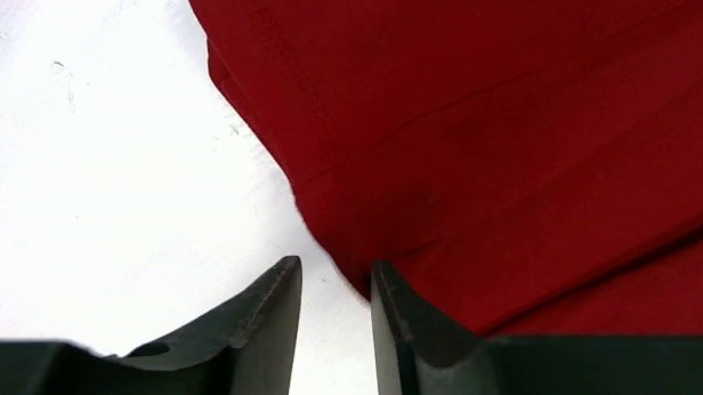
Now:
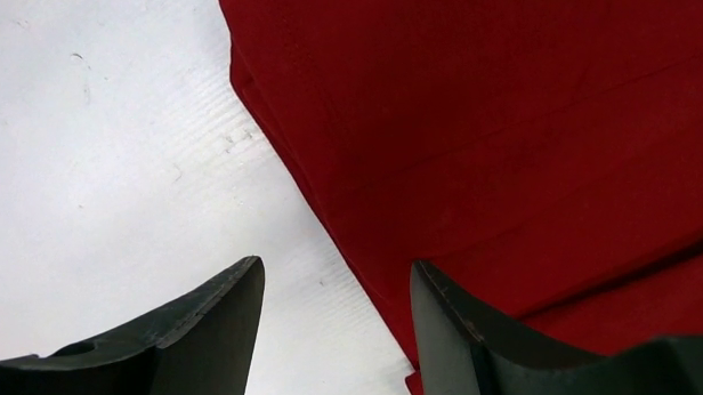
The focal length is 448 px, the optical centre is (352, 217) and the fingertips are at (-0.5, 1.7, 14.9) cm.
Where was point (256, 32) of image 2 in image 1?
[222, 14]
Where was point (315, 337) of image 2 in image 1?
[323, 337]
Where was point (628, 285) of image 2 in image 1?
[655, 262]
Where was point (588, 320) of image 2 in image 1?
[612, 303]
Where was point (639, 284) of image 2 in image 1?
[668, 260]
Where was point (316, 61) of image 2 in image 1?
[292, 43]
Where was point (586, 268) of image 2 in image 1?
[605, 247]
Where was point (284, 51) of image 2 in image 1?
[253, 31]
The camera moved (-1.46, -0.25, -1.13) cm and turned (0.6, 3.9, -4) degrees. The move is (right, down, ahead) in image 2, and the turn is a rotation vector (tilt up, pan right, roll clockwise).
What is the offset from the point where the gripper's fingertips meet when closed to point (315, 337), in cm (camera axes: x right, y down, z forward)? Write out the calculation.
In image 1: (323, 337)
Lens distortion: small
Corrected for the turn = (323, 337) rotated by (-0.6, -3.9, 4) degrees = (284, 340)
Disparity in x = 284 - 315 = -31 px
Pixels from centre = 284 - 352 = -68 px
Depth = (focal length * move right - pixels from centre * move ahead) / disparity = (448 * (-1.46) - (-68) * (-1.13)) / (-31) = (-654.08 - 76.84) / (-31) = -730.92 / (-31) = 23.6 cm
Right of the camera = (x - centre x) * depth / focal length = (315 - 352) * 23.6 / 448 = -1.9 cm
Down from the camera = (y - centre y) * depth / focal length = (337 - 217) * 23.6 / 448 = 6.3 cm
From the fingertips = (right, down, depth) - fingertips = (-1.9, 6.3, 23.6) - (-0.5, 1.7, 14.9) = (-1.4, 4.6, 8.7) cm
If I closed now, would that point be between the fingertips? no
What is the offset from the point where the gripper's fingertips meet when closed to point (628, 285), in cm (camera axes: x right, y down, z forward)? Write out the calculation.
In image 1: (655, 262)
Lens distortion: small
Corrected for the turn = (655, 262) rotated by (-0.6, -3.9, 4) degrees = (609, 284)
Disparity in x = 609 - 628 = -19 px
Pixels from centre = 609 - 352 = 257 px
Depth = (focal length * move right - pixels from centre * move ahead) / disparity = (448 * (-1.46) - 257 * (-1.13)) / (-19) = (-654.08 - (-290.41)) / (-19) = -363.67 / (-19) = 19.1 cm
Right of the camera ~ 11.9 cm
Down from the camera ~ 3.0 cm
From the fingertips = (right, down, depth) - fingertips = (11.9, 3.0, 19.1) - (-0.5, 1.7, 14.9) = (12.4, 1.3, 4.2) cm
If I closed now, would that point be between the fingertips? no
